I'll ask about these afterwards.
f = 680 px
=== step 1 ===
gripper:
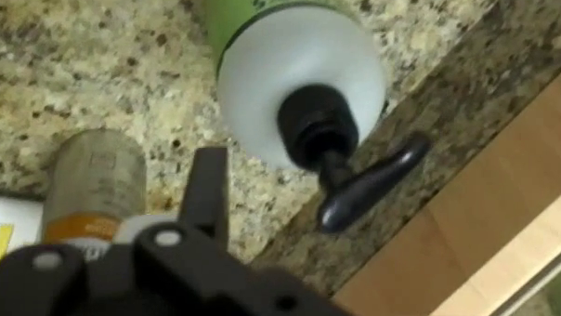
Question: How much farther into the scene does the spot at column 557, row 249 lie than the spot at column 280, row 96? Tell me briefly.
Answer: By about 3.7 centimeters.

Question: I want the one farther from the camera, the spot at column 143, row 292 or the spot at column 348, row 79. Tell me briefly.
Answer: I'd go with the spot at column 348, row 79.

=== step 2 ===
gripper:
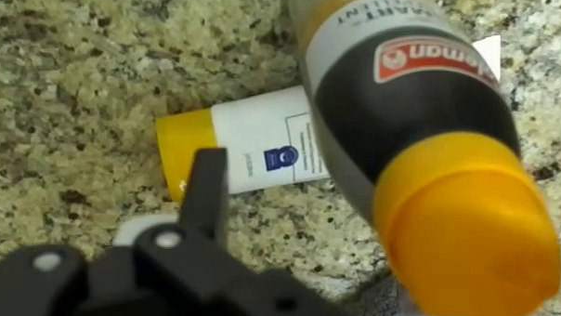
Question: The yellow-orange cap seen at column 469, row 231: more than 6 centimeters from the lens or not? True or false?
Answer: True.

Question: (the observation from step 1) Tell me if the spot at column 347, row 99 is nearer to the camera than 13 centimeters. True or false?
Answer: False.

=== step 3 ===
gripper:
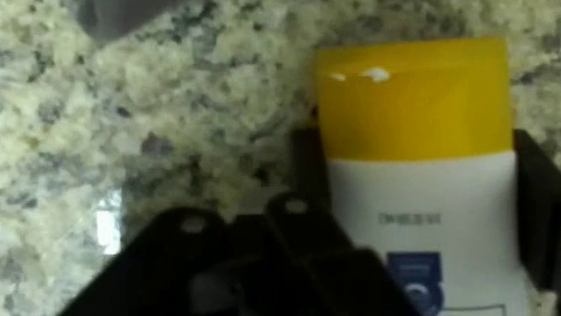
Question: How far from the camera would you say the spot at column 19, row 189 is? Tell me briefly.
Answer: It's about 16.1 centimeters away.

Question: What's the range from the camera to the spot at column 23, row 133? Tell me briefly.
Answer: Estimated at 16.0 centimeters.

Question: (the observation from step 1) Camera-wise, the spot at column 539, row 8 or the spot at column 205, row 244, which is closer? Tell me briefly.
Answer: The closer one is the spot at column 205, row 244.

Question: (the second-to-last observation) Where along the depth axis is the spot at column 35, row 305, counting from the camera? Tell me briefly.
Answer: 10.0 centimeters or so.

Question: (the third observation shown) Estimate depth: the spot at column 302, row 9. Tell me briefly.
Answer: The camera is 16.6 centimeters from the spot at column 302, row 9.

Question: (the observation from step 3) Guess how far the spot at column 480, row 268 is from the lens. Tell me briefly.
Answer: 14.9 centimeters, roughly.

